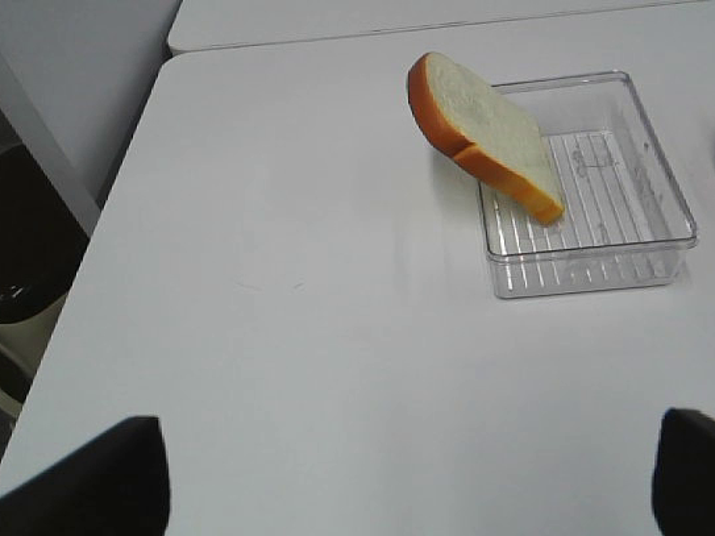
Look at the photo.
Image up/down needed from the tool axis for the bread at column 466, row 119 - up
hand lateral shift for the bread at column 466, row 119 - 1.7 in to the right
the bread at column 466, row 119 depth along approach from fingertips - 13.9 in
